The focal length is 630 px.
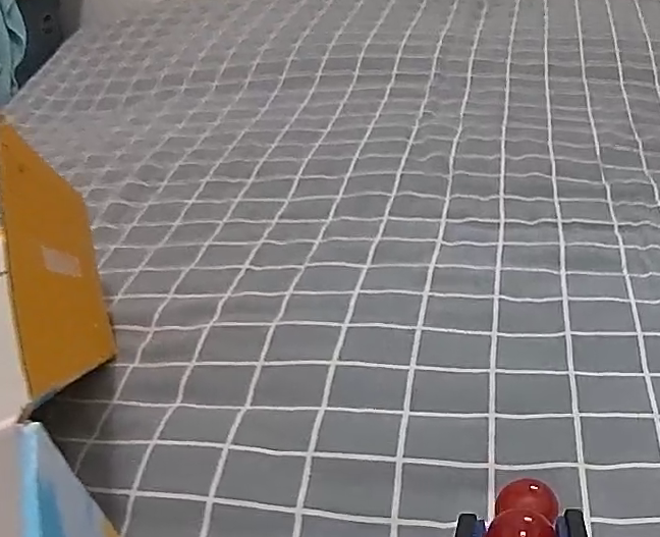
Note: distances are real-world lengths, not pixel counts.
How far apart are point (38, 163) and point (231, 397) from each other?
183mm

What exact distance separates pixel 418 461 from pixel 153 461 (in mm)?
154

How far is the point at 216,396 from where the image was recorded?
38.4cm

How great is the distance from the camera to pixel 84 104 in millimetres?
890

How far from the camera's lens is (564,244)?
47.7 centimetres

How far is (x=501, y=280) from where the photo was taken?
1.466 ft

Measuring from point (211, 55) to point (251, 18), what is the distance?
0.369 ft

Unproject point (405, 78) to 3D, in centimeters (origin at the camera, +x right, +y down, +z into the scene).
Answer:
(8.5, -24.3, 77.8)

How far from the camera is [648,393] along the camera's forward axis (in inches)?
13.27

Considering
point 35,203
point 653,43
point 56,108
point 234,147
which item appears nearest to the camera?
point 35,203

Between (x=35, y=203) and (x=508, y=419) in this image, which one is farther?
(x=508, y=419)

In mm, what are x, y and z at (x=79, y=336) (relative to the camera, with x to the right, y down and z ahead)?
(-145, 32, 338)

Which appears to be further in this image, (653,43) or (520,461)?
(653,43)

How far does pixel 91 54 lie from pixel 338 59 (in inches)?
18.56

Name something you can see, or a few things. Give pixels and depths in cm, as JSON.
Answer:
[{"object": "yellow lid", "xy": [44, 268], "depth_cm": 29.0}, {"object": "grey checked bed", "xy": [573, 207], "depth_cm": 52.1}]

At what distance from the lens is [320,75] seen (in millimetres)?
813

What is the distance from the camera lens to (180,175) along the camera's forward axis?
2.156 ft

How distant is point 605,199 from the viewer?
0.527m
